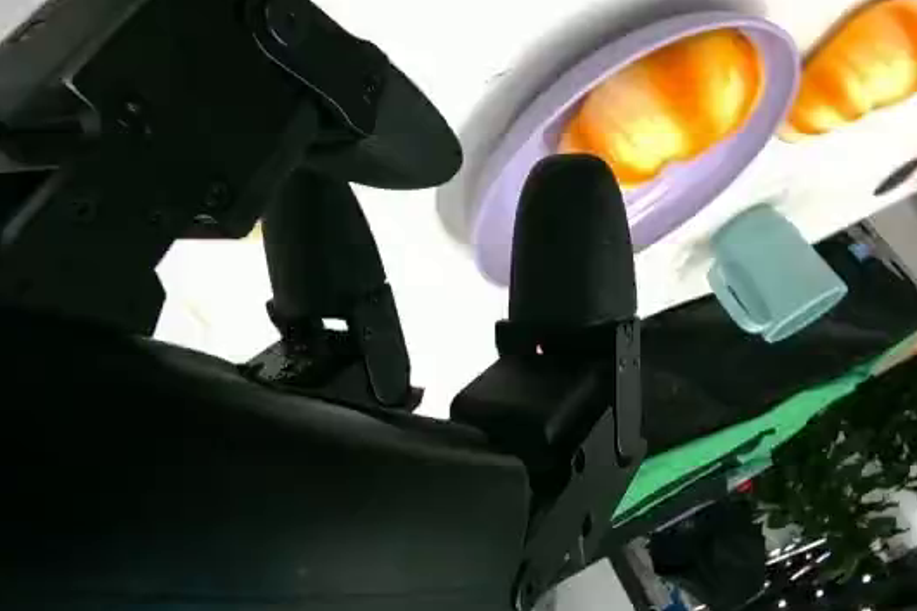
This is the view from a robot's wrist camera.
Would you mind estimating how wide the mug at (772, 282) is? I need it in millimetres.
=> 113
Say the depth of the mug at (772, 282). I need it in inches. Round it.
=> 21
